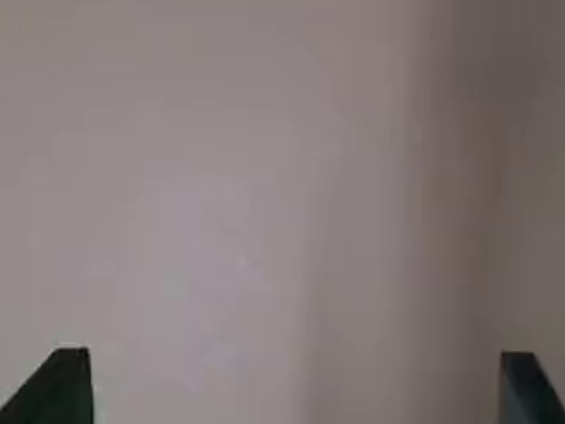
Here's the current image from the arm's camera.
Query: Distance of the spot at (558, 419) from the lens?
Result: About 112 mm.
Query: Distance of the spot at (457, 307) from the lens?
Result: About 563 mm.
Query: Distance of the spot at (371, 22) from the lens?
Result: About 528 mm.
Query: Distance of the spot at (387, 182) from the lens?
Result: About 550 mm.
Query: Distance of the spot at (503, 300) from the lens?
Result: About 558 mm.
